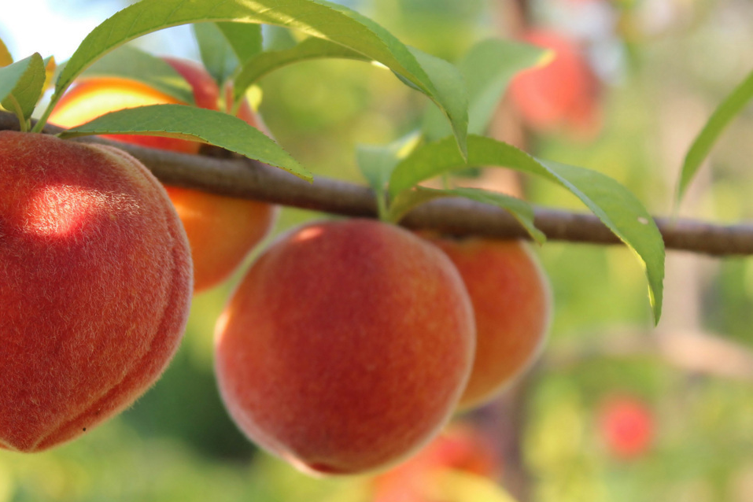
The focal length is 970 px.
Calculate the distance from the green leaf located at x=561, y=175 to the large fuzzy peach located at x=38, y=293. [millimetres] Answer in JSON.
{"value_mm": 142}

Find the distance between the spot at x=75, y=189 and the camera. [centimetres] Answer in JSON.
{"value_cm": 22.9}

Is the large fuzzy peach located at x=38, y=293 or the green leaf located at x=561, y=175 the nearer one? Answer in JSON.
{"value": "large fuzzy peach"}

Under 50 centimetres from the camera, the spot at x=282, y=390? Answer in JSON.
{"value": true}

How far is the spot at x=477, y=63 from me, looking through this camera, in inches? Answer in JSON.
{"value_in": 15.5}

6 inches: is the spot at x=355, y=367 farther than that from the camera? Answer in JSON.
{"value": true}

